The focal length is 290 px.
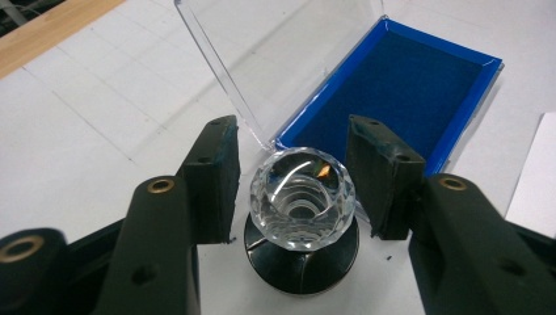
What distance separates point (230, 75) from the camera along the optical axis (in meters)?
0.209

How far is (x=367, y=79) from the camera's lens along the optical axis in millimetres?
180

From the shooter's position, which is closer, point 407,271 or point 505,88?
point 407,271

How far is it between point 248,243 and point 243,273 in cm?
2.5

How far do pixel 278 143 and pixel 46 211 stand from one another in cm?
14.5

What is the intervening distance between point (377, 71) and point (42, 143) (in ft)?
0.759

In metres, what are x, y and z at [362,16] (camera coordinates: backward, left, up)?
(-0.234, -0.070, 0.117)

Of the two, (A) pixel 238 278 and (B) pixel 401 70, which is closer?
(A) pixel 238 278

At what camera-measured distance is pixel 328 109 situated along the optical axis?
6.74 inches

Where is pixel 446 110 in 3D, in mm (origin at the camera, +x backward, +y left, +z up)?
(-165, -98, 27)

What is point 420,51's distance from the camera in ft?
0.623

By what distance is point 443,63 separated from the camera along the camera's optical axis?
0.183m

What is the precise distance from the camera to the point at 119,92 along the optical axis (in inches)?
8.42

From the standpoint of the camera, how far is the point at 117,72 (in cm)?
22.4

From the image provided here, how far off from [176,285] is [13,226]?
179mm

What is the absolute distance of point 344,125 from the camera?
0.543 feet

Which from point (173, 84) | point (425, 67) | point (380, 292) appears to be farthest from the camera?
point (173, 84)
